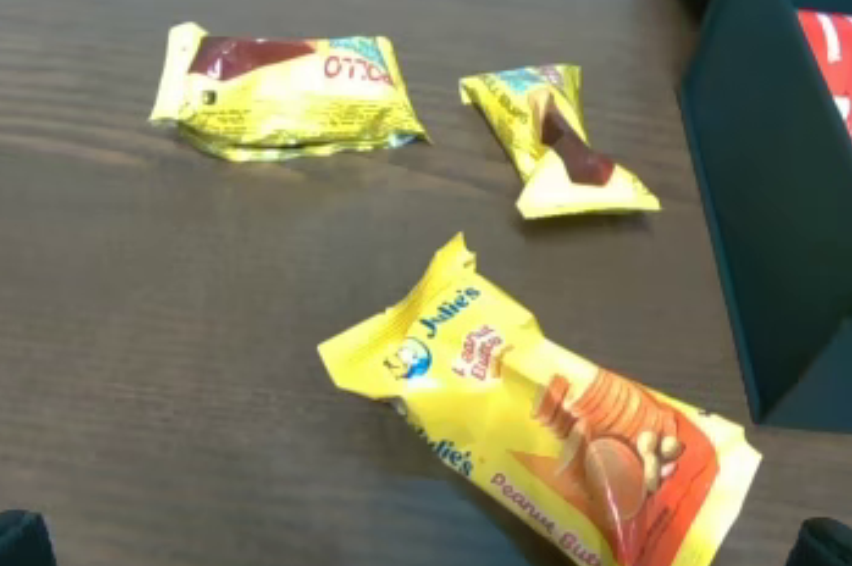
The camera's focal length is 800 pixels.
The yellow Apollo cake packet at x=264, y=96 measures 46 millimetres across.
From the lens, the yellow Apollo cake packet at x=264, y=96 is about 299 millimetres away.
The real-world length of the yellow Apollo cake packet at x=264, y=96 comes to approximately 95 millimetres.
